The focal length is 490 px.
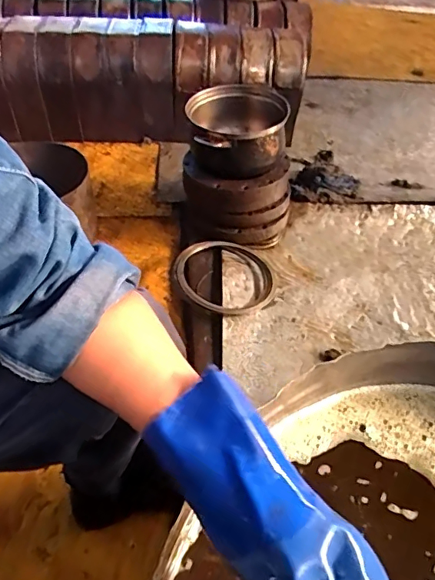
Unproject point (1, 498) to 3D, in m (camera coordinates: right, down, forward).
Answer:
(-0.332, 0.321, 0.764)

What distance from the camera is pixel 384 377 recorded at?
53.7cm

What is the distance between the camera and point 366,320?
0.982 metres

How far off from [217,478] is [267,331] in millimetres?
618

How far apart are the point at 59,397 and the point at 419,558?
35.6 cm

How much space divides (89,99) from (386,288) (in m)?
0.988

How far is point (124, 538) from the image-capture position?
2.341ft

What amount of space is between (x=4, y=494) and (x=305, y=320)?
0.598m

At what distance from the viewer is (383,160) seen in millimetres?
1379

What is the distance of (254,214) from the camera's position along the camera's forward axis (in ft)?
3.443

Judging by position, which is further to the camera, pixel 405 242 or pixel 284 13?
pixel 284 13

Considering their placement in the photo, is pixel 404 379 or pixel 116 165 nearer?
pixel 404 379

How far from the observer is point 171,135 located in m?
1.402

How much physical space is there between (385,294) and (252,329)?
0.311 meters

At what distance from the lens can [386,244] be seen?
1.130 metres

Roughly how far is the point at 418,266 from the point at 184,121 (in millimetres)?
741

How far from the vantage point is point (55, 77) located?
1318mm

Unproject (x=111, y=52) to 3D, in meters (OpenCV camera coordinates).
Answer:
(-0.298, -0.671, 1.367)

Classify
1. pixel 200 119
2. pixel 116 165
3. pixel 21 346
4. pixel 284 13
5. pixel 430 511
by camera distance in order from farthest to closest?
pixel 284 13
pixel 116 165
pixel 200 119
pixel 430 511
pixel 21 346

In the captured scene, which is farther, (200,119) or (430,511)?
(200,119)

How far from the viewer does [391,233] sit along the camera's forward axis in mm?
1150

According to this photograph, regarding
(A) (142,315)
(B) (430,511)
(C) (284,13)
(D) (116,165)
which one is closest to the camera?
(A) (142,315)

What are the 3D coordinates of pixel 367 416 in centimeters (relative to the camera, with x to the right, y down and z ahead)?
(16.5, 13.9, 53.7)
